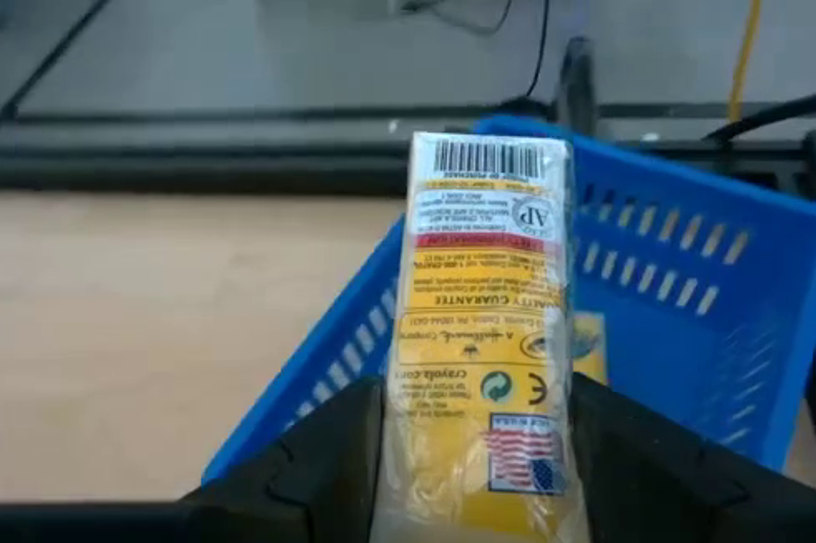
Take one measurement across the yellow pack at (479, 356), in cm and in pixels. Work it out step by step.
True size: about 3.2 cm
Opposite edges: (388, 347), (569, 365)
Size in pixels = sqrt((569 - 388)^2 + (365 - 347)^2) = 182 px
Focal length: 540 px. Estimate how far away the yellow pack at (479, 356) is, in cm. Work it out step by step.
Distance = focal length * true size / size in pixels = 540 * 3.2 / 182 = 9.5 cm
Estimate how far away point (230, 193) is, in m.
0.279
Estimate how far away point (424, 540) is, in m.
0.083
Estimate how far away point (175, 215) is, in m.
0.275
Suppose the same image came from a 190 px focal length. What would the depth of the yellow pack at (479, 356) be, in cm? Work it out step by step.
Distance = focal length * true size / size in pixels = 190 * 3.2 / 182 = 3.3 cm
